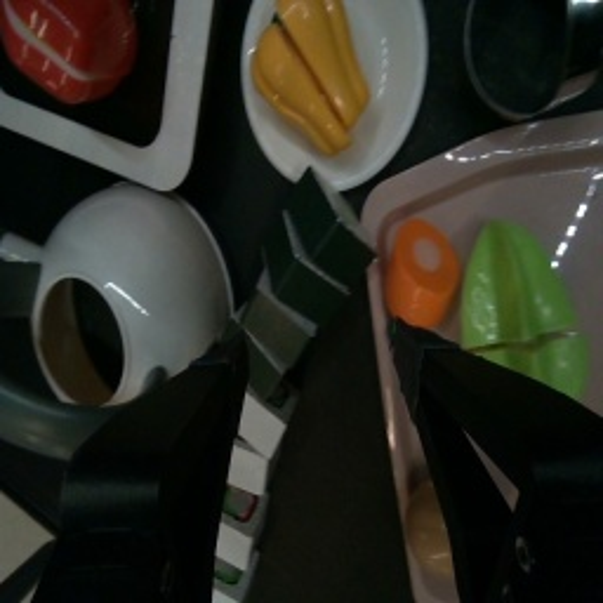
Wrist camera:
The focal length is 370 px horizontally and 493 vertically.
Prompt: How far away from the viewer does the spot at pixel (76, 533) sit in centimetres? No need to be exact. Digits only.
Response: 7

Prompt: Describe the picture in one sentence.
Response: A wrist camera view past two black gripper fingers shows toy food on dishes and a tray, a pale glossy pot-like vessel and a row of small blocks on a dark surface.

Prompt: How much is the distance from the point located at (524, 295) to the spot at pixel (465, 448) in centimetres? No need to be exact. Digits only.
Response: 10

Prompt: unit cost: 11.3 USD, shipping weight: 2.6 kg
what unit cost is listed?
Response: 11.3 USD

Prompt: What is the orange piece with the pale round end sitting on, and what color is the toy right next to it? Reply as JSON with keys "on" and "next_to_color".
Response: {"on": "pink tray", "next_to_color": "green"}

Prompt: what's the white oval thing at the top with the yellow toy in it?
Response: a white dish

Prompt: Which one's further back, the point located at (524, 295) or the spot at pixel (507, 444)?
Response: point located at (524, 295)

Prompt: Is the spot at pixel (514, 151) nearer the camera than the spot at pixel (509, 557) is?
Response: no

